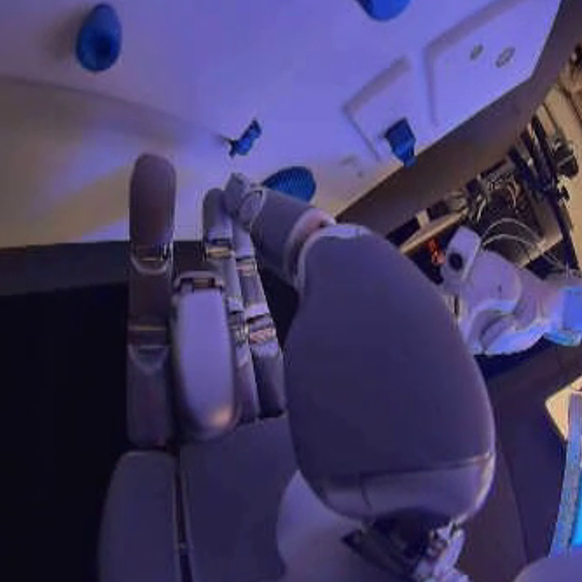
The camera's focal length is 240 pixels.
1. depth check: the spot at (446, 93) vs the spot at (434, 46), which is farther
Options: the spot at (434, 46) | the spot at (446, 93)
the spot at (446, 93)
2. how much deeper in the frame is the spot at (367, 180) than the spot at (198, 182)
Options: 12 cm | 49 cm | 6 cm | 24 cm
12 cm
3. Camera distance of the spot at (97, 249)?
Options: 7 cm | 15 cm
15 cm
4. Let me know the depth of the spot at (161, 48).
Options: 12 cm | 6 cm | 3 cm
6 cm
5. need distance the spot at (97, 249) to the spot at (434, 46)
Options: 14 cm | 28 cm
28 cm
